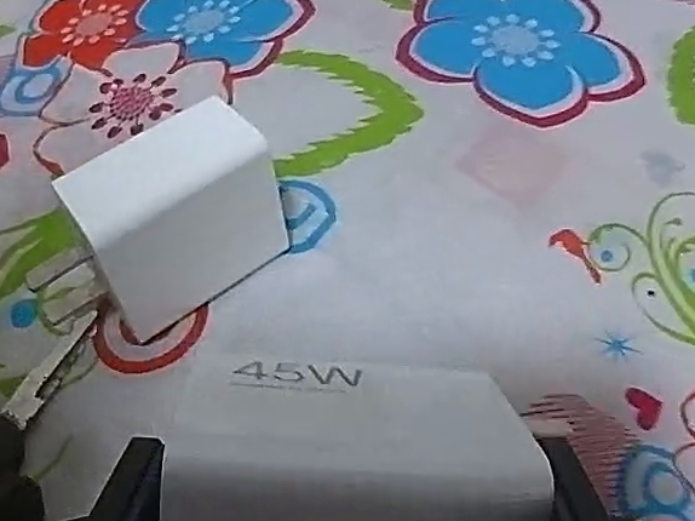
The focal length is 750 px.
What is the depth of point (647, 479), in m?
0.141
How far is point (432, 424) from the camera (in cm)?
10.8
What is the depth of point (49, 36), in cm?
27.4
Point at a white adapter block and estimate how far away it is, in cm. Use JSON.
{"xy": [174, 213], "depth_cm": 15.6}
